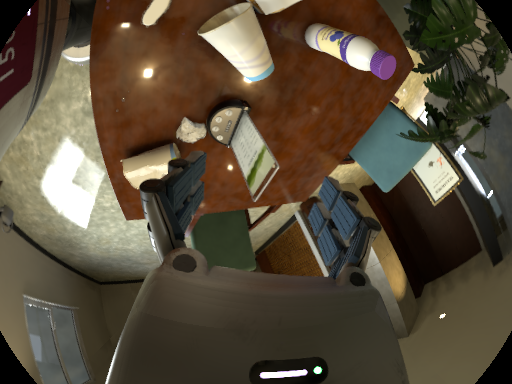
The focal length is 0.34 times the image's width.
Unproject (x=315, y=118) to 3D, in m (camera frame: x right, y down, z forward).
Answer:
(0.173, -0.213, 0.459)

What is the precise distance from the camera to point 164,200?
74 millimetres

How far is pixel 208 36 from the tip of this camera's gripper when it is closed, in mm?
224

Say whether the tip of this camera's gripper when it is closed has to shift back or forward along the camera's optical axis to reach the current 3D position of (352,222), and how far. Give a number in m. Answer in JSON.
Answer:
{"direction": "back", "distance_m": 0.051}

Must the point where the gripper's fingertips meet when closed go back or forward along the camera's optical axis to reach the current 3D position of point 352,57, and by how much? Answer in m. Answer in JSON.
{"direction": "forward", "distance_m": 0.033}

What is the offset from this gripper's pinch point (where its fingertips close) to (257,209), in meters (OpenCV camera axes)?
(0.017, 0.265, 2.496)

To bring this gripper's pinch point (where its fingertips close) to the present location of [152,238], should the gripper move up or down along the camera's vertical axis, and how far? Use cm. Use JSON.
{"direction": "down", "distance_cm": 2.8}

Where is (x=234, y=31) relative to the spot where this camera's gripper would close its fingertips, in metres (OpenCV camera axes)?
(-0.034, -0.209, 0.011)

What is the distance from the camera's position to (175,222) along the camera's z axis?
0.211 feet

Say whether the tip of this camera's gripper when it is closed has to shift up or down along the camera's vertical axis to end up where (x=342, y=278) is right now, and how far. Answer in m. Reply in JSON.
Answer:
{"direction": "down", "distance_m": 0.032}

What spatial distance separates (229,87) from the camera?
1.009 ft

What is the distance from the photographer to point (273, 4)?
0.139 metres

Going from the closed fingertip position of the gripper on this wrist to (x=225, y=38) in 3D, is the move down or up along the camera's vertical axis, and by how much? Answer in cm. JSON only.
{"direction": "up", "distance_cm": 20.5}

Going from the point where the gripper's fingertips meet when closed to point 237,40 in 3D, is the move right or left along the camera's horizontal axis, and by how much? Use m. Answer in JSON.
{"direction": "left", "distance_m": 0.031}

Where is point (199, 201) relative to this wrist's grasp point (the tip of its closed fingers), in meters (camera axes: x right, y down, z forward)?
(-0.055, 0.008, 0.000)

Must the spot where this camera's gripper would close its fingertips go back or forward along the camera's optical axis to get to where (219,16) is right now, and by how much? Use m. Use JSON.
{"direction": "forward", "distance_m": 0.030}

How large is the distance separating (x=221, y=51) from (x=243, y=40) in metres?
0.042

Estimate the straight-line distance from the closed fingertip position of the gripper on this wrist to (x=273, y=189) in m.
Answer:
0.569

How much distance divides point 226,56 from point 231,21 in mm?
71

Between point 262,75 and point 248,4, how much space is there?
0.130m
